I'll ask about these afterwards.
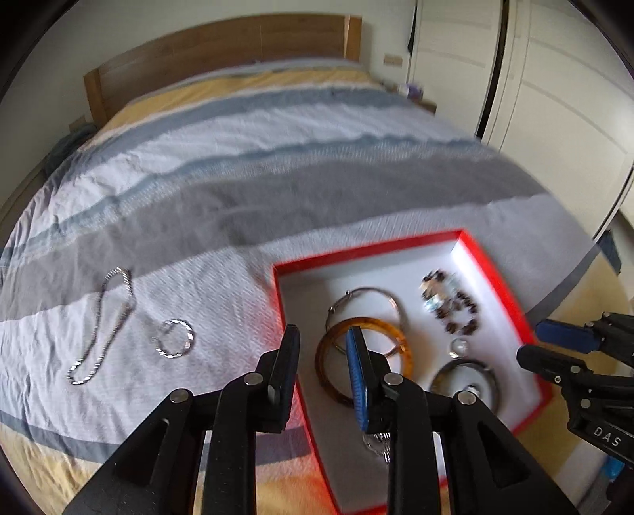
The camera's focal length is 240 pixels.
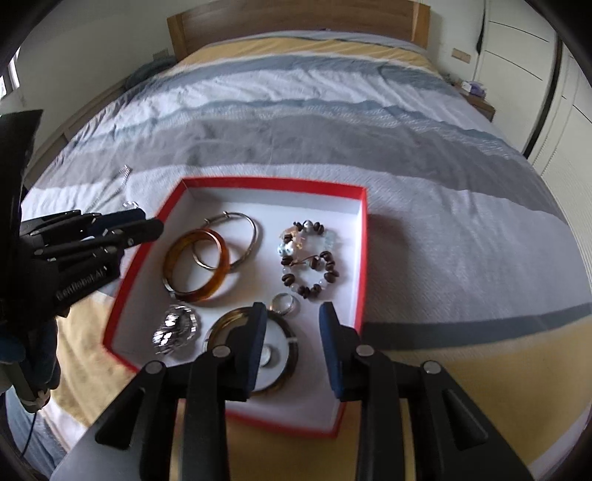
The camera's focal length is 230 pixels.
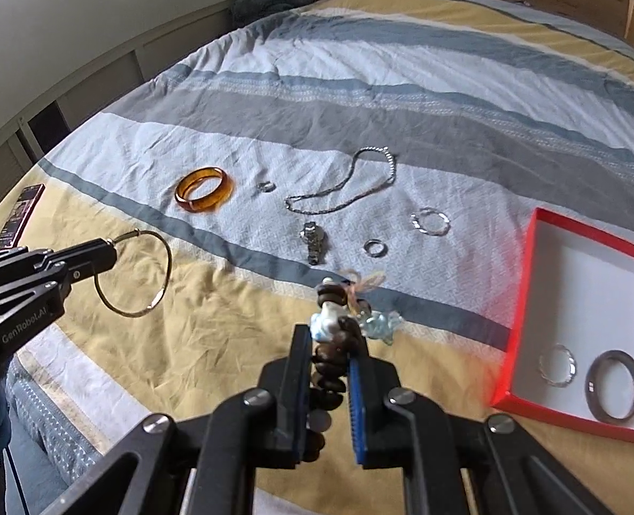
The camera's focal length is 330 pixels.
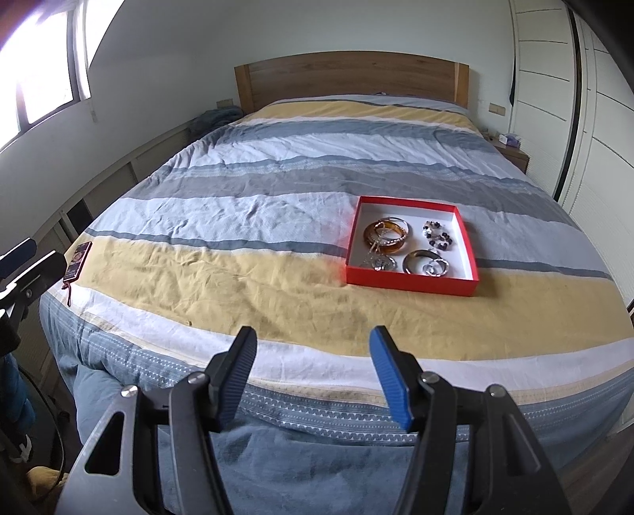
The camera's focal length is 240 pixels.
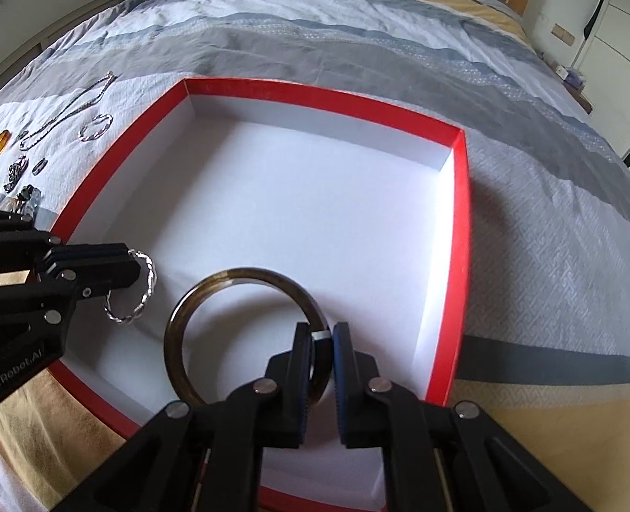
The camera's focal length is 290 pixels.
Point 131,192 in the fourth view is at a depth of 71cm.
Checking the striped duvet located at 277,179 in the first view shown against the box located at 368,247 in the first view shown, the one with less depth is the box.
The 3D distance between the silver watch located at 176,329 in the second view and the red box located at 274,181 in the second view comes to 17cm.
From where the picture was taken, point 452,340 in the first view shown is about 19cm away.
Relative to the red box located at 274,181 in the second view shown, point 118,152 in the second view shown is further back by 17cm.
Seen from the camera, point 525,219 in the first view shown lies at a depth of 31cm.
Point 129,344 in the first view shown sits 17cm from the camera.
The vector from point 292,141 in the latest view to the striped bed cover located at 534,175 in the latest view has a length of 21cm.
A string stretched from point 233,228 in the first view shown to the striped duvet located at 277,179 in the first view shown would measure 12cm.
